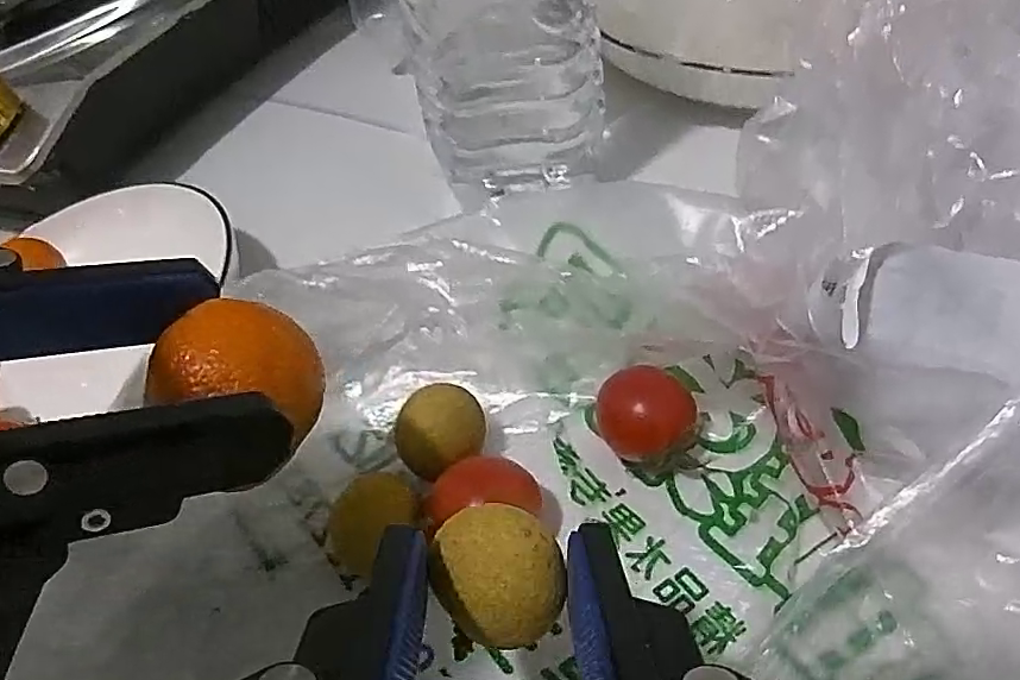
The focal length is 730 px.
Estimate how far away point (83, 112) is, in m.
0.307
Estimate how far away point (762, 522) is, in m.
0.177
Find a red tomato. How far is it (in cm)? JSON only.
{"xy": [646, 414], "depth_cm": 18.6}
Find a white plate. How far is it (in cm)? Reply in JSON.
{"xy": [157, 220], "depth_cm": 29.3}
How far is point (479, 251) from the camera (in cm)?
22.1
